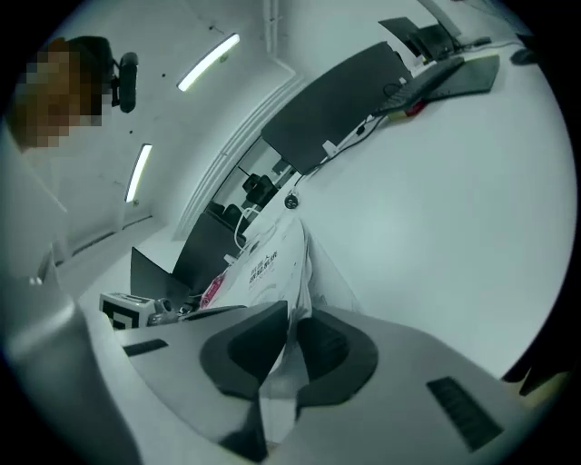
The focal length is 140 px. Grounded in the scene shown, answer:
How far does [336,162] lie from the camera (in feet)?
1.324

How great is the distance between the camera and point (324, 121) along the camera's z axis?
1.385 feet

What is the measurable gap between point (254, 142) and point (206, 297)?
3711 mm

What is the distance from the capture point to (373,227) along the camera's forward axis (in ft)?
0.473

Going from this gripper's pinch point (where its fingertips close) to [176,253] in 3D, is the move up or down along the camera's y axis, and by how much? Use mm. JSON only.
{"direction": "down", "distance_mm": 488}

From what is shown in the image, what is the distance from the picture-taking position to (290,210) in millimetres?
459

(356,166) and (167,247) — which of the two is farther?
(167,247)

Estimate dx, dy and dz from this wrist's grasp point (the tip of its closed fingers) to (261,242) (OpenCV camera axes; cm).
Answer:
(-9.7, -2.1, 36.3)

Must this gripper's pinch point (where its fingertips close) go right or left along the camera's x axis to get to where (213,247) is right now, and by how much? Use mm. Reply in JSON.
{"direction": "left", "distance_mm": 369}

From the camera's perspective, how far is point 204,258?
0.630 meters

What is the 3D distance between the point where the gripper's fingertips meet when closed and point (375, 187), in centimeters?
19.5

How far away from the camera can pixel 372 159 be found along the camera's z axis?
9.26 inches

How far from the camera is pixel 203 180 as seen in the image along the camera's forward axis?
2725 mm

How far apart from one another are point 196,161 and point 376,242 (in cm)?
389.3

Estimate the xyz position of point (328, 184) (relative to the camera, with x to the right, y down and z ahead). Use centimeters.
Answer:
(9.4, -12.6, 33.7)

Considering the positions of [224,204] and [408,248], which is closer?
[408,248]

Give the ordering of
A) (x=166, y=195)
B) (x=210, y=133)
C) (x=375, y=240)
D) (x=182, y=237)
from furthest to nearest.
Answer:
(x=182, y=237)
(x=166, y=195)
(x=210, y=133)
(x=375, y=240)

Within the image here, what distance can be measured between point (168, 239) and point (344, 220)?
4.623 m

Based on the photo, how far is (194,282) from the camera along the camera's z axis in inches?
27.29

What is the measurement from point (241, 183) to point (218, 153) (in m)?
1.099

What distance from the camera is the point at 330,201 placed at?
26.8 centimetres

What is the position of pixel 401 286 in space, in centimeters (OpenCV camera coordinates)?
(8.5, 4.1, 8.6)

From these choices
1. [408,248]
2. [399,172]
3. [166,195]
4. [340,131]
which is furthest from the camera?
[166,195]

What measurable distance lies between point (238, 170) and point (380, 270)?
3.947 metres

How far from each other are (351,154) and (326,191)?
0.149 meters

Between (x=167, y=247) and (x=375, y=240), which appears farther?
(x=167, y=247)

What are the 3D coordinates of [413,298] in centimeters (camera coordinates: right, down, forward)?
(8.7, 4.6, 7.3)
